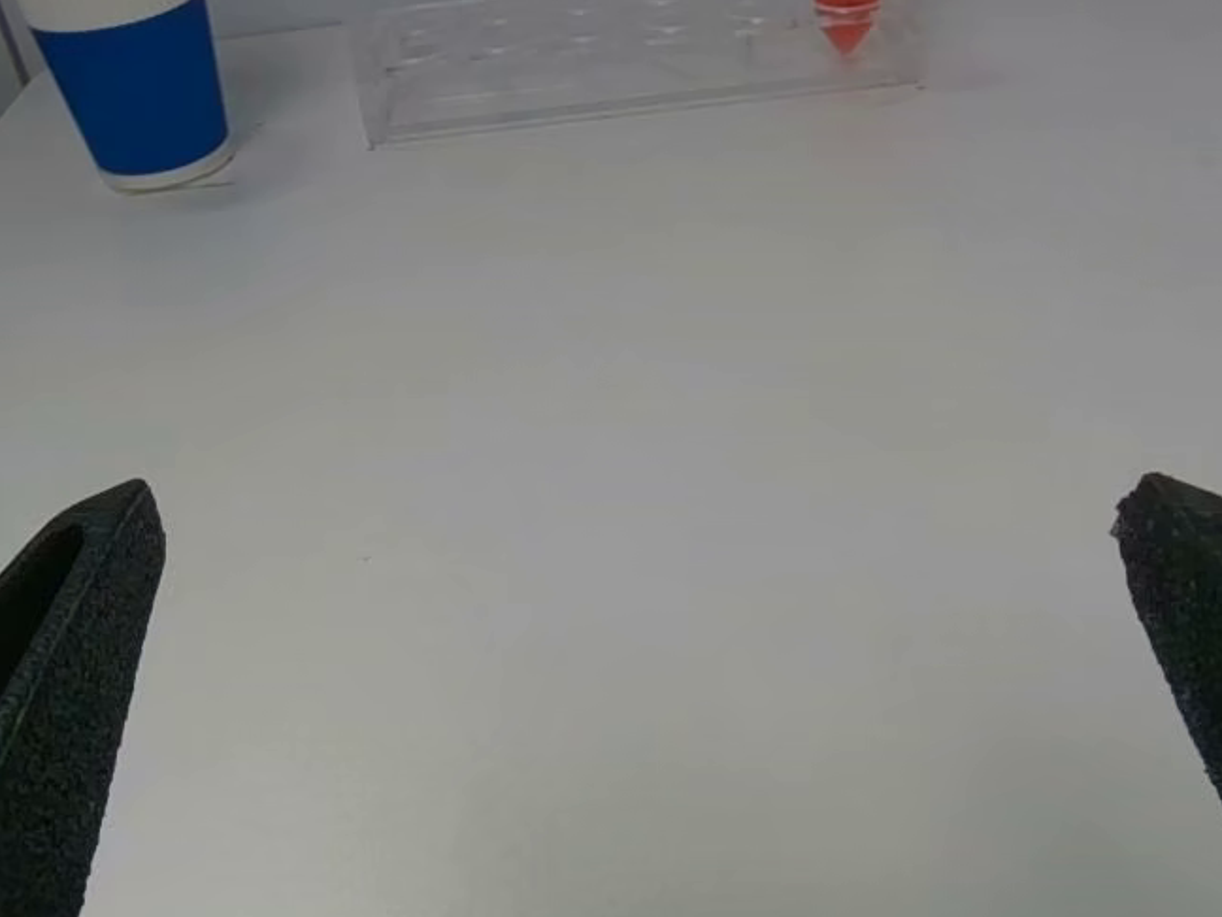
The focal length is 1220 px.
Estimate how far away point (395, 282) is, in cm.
43.4
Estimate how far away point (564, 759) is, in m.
0.266
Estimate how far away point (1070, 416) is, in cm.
33.5
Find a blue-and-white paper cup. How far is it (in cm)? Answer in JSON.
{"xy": [119, 14], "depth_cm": 47.1}
